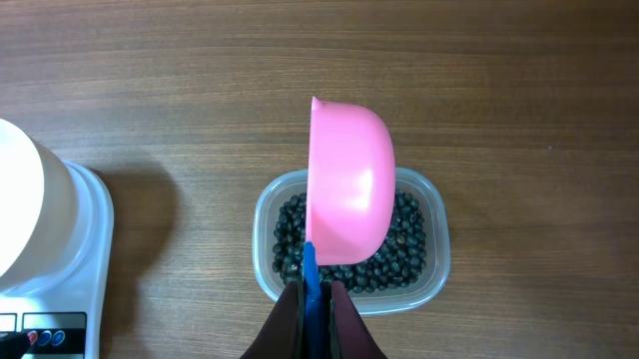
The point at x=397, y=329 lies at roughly 31.5 cm from the camera.
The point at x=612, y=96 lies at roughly 36.2 cm from the camera.
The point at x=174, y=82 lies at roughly 40.5 cm from the camera.
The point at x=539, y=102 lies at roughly 36.6 cm from the camera.
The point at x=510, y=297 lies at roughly 31.5 cm from the camera.
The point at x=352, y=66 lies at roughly 39.5 cm from the camera.
